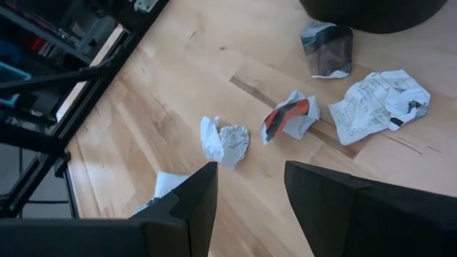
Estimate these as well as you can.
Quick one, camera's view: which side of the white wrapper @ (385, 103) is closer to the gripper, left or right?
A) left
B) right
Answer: A
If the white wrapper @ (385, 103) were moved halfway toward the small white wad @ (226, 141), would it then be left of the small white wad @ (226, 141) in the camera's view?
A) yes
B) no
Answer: B
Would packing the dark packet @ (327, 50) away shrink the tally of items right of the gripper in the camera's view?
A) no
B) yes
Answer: B
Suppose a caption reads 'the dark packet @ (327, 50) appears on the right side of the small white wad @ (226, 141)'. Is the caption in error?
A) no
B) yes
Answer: A
